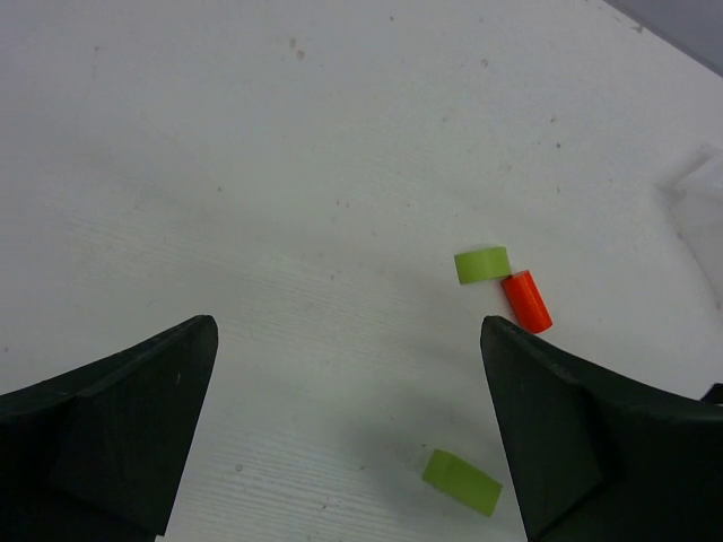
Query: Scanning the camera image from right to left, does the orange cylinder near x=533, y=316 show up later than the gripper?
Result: no
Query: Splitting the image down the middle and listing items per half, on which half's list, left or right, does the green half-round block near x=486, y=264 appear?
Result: right
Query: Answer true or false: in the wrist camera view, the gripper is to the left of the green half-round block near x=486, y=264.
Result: true
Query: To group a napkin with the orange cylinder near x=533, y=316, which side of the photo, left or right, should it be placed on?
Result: right
